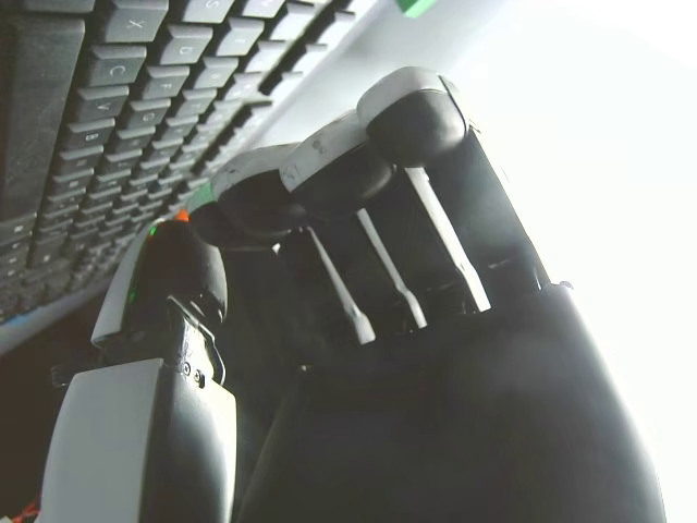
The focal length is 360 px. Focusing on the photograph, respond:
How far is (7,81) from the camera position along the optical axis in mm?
86

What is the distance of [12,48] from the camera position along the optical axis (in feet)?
0.258
